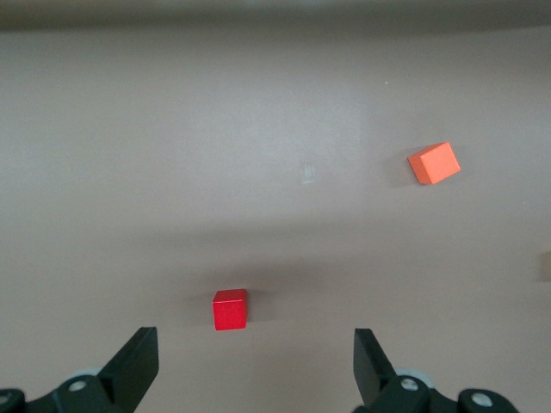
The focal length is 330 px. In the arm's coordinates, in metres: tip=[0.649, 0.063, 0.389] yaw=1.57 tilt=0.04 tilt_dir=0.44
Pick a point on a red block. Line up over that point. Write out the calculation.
Red block: at (230, 301)
Spot straight below the gripper: (268, 217)
Error right in the image: about -0.061 m
Error up in the image: about -0.122 m
Image right, in the arm's axes = (cos(yaw), sin(yaw)) = (cos(1.57), sin(1.57)) = (0.001, 1.000)
Image up, in the arm's axes = (-sin(yaw), cos(yaw)) = (-1.000, 0.001)
Move = error right * image right + error up * image up = -0.061 * (0.001, 1.000) + (-0.122) * (-1.000, 0.001) = (0.122, -0.061) m
Goal = tip + move = (0.649, 0.063) + (0.122, -0.061) = (0.771, 0.002) m
Length of the move = sqrt(0.122^2 + (-0.061)^2) = 0.136 m
Lined up already (within 0.02 m)? 0.136 >= 0.02, so no
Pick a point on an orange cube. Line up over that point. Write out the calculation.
Orange cube: at (433, 163)
Spot straight below the gripper: (268, 217)
Error right in the image: about 0.256 m
Error up in the image: about 0.084 m
Image right, in the arm's axes = (cos(yaw), sin(yaw)) = (cos(1.57), sin(1.57)) = (0.001, 1.000)
Image up, in the arm's axes = (-sin(yaw), cos(yaw)) = (-1.000, 0.001)
Move = error right * image right + error up * image up = 0.256 * (0.001, 1.000) + 0.084 * (-1.000, 0.001) = (-0.084, 0.256) m
Goal = tip + move = (0.649, 0.063) + (-0.084, 0.256) = (0.565, 0.319) m
Length of the move = sqrt((-0.084)^2 + 0.256^2) = 0.269 m
Lined up already (within 0.02 m)? 0.269 >= 0.02, so no
